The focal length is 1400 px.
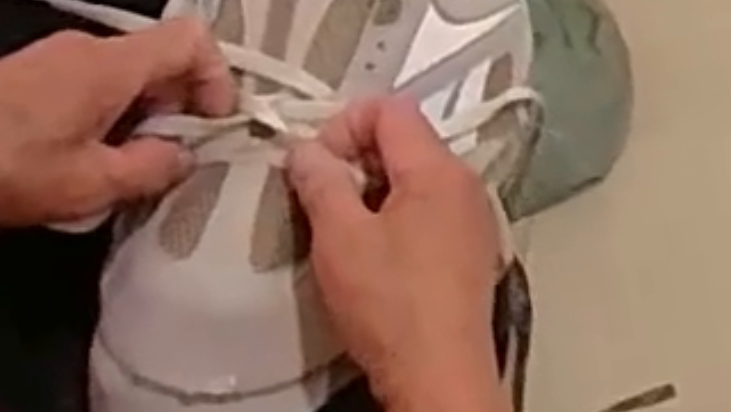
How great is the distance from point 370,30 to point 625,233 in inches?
24.85

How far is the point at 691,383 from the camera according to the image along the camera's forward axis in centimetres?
103.7

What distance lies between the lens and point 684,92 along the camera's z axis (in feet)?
3.995

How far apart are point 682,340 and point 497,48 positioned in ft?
1.737

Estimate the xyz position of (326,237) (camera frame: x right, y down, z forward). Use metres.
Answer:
(-0.014, 0.011, 0.504)

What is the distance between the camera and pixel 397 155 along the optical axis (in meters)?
0.513

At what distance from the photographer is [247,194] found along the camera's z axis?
1.768ft

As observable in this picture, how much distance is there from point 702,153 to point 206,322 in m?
0.741

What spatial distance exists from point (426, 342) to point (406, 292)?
1.8 cm

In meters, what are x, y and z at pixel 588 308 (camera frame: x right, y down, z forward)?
(0.177, 0.081, 1.110)

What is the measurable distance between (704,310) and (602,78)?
0.211 metres

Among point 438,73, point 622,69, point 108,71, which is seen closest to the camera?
point 108,71

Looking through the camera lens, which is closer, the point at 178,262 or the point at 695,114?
the point at 178,262

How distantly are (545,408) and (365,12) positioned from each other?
553 millimetres

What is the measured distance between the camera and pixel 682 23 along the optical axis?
4.143 ft

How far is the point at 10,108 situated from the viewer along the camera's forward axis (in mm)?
509

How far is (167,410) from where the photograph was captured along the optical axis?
1.705 ft

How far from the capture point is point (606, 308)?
110.6 centimetres

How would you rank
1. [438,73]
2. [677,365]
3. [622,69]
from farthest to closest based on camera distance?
1. [622,69]
2. [677,365]
3. [438,73]

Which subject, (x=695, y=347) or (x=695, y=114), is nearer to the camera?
(x=695, y=347)

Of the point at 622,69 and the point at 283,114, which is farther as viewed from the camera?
the point at 622,69

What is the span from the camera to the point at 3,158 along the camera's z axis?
1.644 ft

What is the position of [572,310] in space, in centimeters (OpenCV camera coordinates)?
(16.5, 8.3, 111.4)
